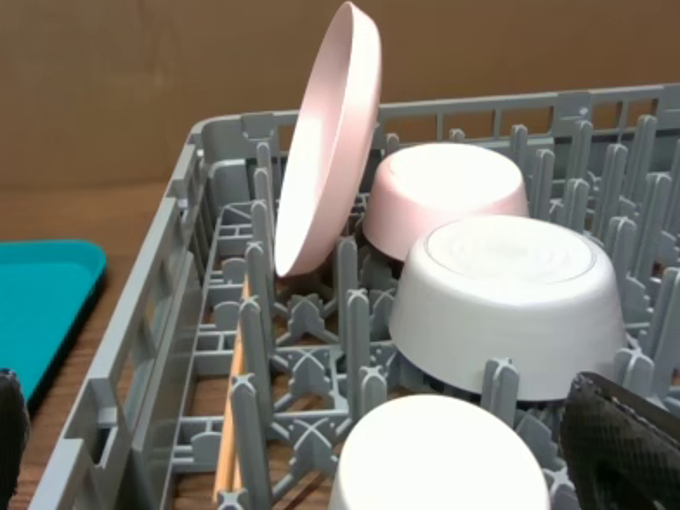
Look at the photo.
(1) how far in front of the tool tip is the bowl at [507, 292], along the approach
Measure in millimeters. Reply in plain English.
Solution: Only counting the approach direction, the bowl at [507, 292] is forward of the fingertip plane by 137 millimeters.
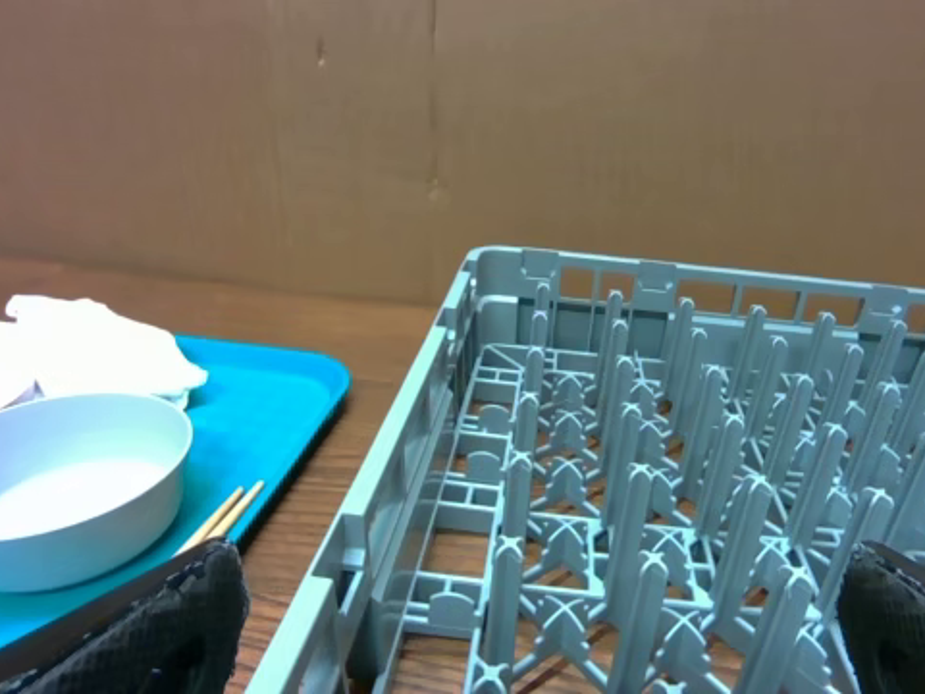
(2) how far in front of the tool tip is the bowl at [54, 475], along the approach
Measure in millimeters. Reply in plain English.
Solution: Only counting the approach direction, the bowl at [54, 475] is forward of the fingertip plane by 210 millimeters.
